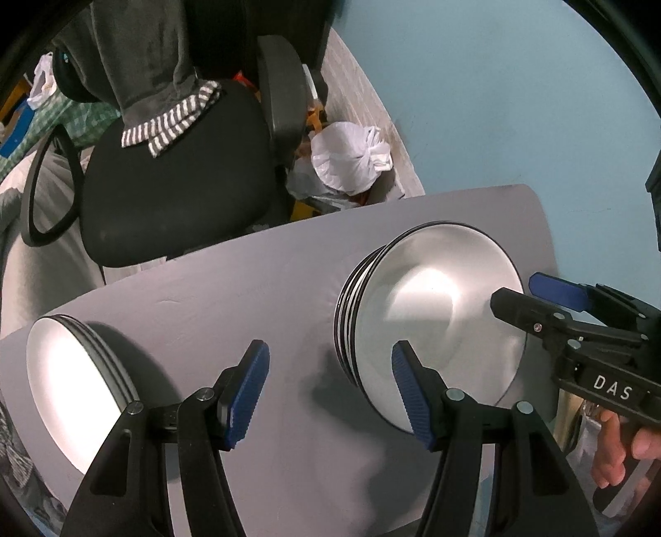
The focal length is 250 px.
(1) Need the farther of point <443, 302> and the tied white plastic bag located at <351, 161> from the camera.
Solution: The tied white plastic bag located at <351, 161>.
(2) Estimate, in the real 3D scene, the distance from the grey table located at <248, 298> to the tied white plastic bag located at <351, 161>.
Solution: 49.5 centimetres.
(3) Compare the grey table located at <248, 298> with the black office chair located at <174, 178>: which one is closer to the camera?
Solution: The grey table.
